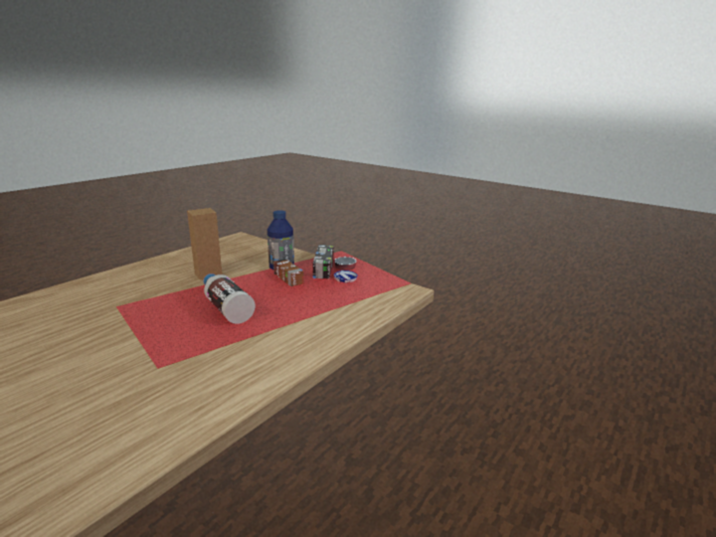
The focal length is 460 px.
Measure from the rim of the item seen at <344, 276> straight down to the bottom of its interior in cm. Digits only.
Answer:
0.7
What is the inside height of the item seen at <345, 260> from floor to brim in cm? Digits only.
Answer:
1.2
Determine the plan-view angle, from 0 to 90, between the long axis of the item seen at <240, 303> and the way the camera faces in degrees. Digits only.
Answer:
37
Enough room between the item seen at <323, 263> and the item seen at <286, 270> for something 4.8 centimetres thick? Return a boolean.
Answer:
false
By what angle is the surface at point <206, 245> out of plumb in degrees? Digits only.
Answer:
0
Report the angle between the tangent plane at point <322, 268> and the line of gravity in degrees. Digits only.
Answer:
0
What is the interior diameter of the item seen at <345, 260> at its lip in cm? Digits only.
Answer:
5.1
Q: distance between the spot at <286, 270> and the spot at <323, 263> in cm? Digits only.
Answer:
8.7
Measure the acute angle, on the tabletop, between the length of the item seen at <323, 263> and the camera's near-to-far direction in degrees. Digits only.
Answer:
1
